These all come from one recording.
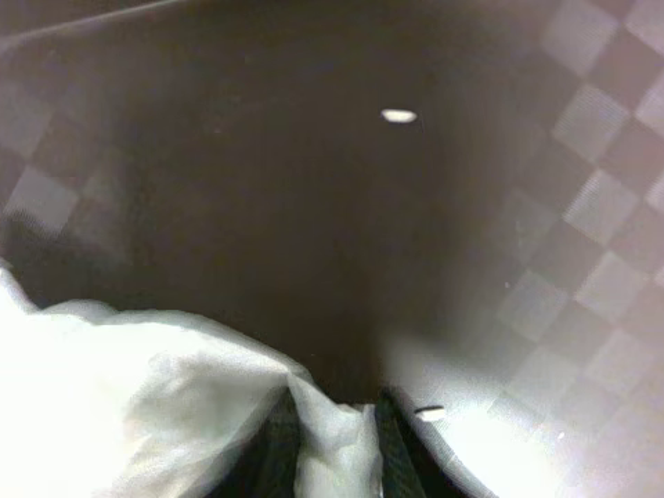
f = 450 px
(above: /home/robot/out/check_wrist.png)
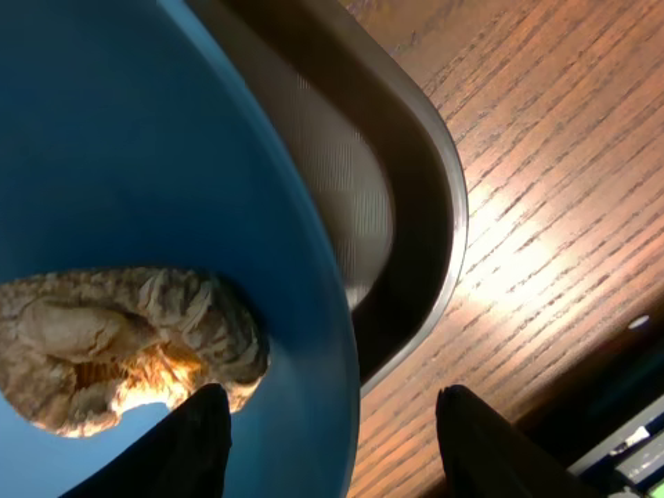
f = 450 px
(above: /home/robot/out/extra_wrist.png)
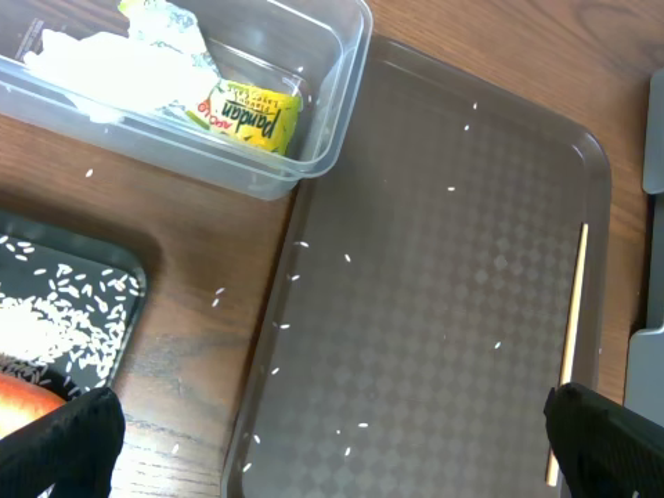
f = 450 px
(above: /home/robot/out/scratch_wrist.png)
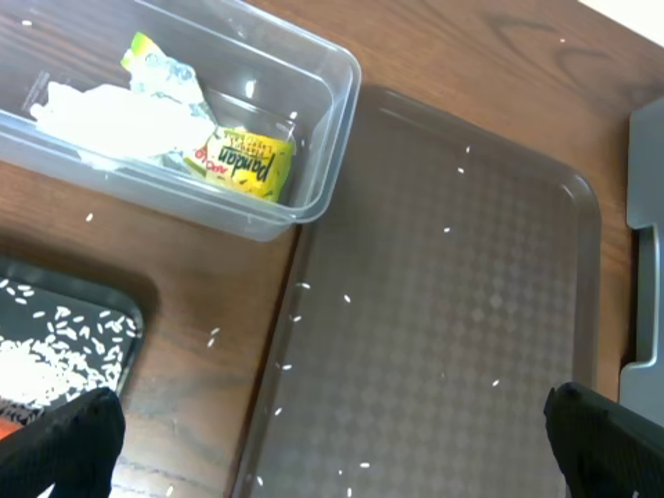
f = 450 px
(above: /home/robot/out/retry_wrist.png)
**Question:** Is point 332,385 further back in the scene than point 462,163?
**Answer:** No

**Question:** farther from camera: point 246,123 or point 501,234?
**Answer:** Point 501,234

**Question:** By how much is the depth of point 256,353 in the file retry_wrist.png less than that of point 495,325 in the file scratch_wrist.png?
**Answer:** 0.052m

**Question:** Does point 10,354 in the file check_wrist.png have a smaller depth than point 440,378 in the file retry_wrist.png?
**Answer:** Yes

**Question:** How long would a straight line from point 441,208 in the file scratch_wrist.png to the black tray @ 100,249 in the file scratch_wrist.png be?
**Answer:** Roughly 0.269m

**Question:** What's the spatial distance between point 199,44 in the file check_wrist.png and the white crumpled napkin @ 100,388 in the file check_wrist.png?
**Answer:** Roughly 0.073m

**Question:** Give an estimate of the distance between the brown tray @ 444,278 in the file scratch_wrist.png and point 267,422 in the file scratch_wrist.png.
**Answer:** Roughly 0.182m

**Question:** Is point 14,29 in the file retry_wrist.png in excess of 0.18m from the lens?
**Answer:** Yes

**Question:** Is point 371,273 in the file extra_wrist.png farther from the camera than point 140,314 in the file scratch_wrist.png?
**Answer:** No

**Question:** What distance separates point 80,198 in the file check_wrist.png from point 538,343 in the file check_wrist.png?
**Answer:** Roughly 0.103m

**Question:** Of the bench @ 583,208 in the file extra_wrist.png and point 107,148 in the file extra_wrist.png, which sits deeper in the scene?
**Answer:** The bench @ 583,208 in the file extra_wrist.png

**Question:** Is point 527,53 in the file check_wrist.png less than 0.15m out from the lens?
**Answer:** Yes

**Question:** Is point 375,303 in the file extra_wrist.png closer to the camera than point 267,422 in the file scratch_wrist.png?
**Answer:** Yes

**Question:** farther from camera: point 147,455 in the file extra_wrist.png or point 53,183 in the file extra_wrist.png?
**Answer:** Point 53,183 in the file extra_wrist.png

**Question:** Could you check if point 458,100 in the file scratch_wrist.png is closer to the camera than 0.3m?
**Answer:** No

